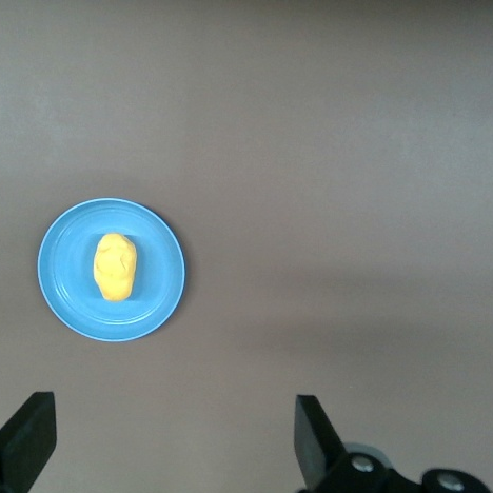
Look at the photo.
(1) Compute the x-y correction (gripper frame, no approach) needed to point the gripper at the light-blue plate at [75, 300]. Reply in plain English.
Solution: The gripper should go 16.7 cm left and 5.1 cm down.
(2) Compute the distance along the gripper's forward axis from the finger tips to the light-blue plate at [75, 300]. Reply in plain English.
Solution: 40.1 cm forward.
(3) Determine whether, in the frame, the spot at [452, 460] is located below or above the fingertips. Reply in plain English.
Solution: The spot at [452, 460] appears below the fingertips in the frame.
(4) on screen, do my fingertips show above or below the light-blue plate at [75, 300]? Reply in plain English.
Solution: The fingertips appear below the light-blue plate at [75, 300] in the picture.
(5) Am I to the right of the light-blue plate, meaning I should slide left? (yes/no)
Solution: Yes
